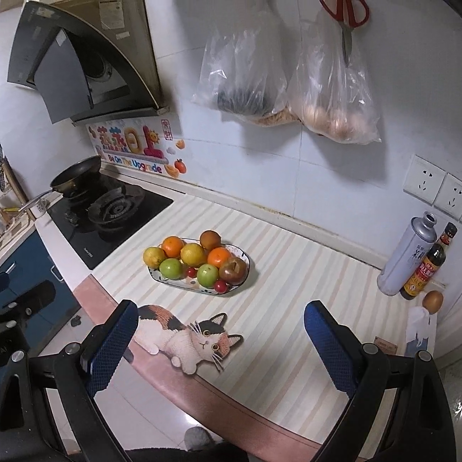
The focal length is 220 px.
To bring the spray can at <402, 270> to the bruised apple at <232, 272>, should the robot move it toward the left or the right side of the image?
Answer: Left
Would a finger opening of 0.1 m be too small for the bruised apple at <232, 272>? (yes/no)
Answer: No
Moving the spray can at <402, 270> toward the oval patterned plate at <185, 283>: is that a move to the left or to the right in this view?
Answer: Left
